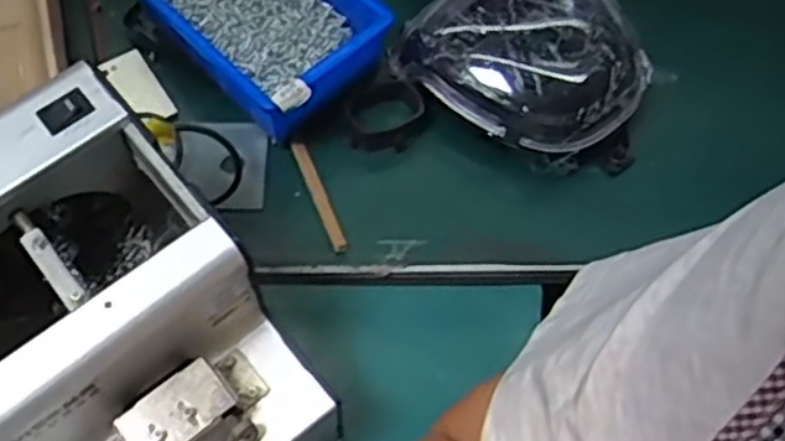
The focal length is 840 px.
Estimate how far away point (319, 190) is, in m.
0.489
